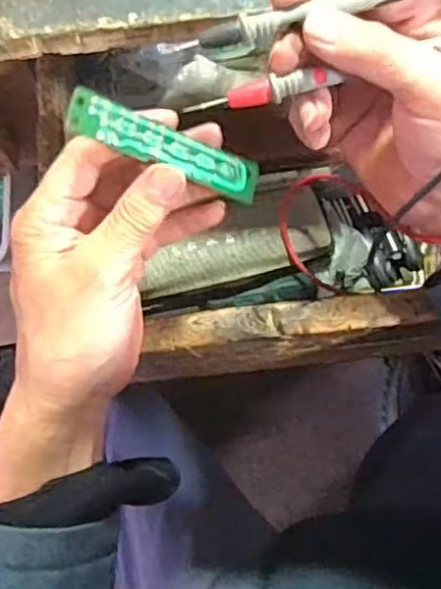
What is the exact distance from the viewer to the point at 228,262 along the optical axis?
0.44 m

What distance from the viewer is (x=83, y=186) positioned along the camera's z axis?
1.031 ft

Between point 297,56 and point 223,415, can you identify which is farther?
point 223,415

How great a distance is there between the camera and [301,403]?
41.38 inches

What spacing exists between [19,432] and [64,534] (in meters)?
0.06

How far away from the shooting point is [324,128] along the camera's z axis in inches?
11.81

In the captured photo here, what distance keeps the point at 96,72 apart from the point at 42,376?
257 mm

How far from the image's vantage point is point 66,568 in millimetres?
328

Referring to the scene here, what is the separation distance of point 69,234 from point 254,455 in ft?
2.66

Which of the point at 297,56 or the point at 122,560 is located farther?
the point at 122,560

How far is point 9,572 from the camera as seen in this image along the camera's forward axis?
0.31 m

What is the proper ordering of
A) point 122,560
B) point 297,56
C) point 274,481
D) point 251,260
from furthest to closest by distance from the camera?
1. point 274,481
2. point 122,560
3. point 251,260
4. point 297,56

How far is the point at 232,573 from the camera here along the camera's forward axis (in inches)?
21.67

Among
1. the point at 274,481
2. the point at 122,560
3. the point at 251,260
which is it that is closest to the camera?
the point at 251,260

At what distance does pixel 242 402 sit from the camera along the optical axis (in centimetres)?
107.1

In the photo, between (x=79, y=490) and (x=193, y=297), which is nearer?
(x=79, y=490)

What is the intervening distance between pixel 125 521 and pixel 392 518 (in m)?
0.24

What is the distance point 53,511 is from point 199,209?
167mm

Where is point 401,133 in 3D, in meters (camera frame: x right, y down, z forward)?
(0.080, -0.072, 0.290)

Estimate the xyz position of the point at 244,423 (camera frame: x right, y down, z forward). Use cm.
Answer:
(3.8, 20.4, 106.9)

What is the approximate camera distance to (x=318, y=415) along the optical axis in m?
1.04

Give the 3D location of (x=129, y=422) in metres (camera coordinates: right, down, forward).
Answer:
(-0.086, 0.120, 0.633)

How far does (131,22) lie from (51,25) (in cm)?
4.0
